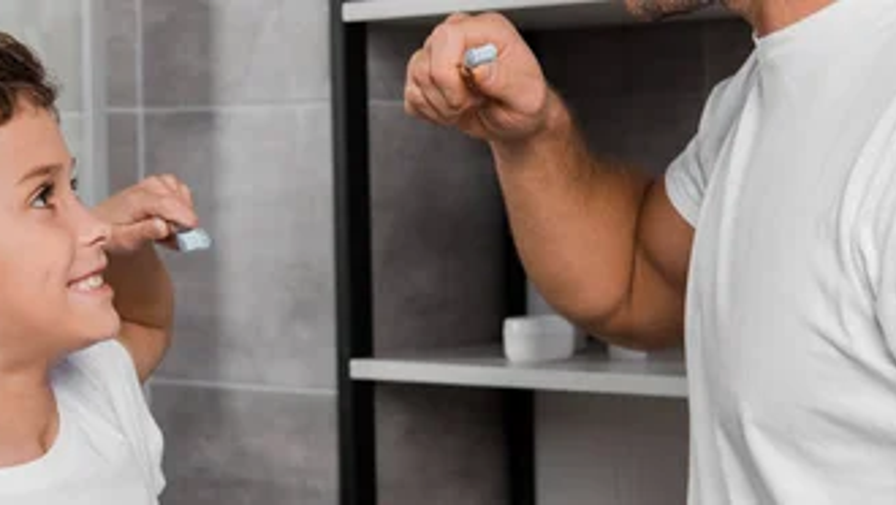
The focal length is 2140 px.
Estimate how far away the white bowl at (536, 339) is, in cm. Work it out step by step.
Opposite edges: (503, 341), (578, 335)
Physical size ≈ 7.7 cm
Apparent size = √((578 − 503)² + (341 − 335)²) = 75 px
Depth = focal length × physical size / apparent size = 2140 × 7.7 / 75 = 219.7 cm
